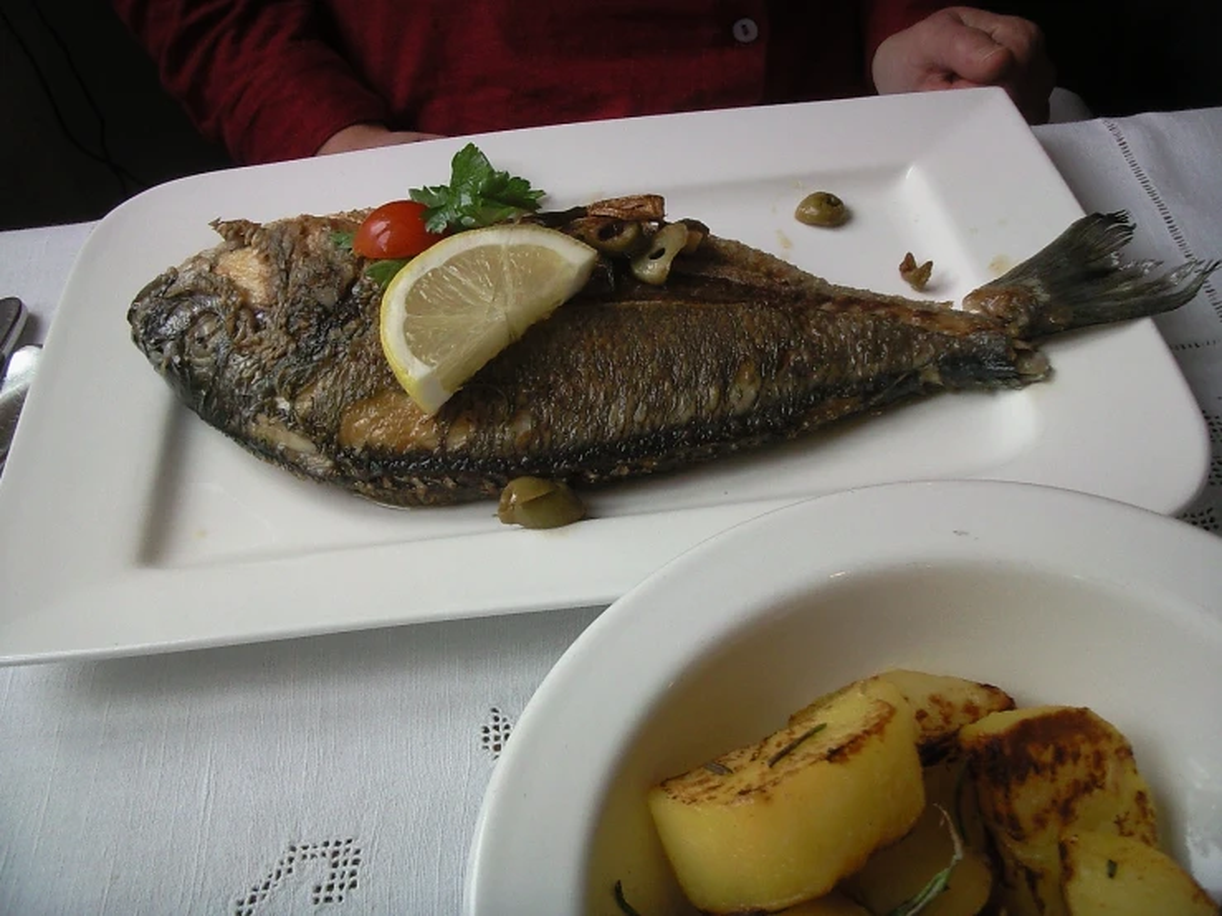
I want to know how far the cherry tomato is from the camera. approximately 13.4 in
I want to know how far the green olive at pixel (539, 503) is from the camera. approximately 12.2 in
I want to know how far the lemon slice is from the camera. approximately 12.5 in
I want to know how far the grilled vegetable piece at pixel (794, 804) is from the camera. approximately 7.2 in
I want to know how far the parsley sprig at pixel (460, 205) is from the camera. approximately 13.8 in
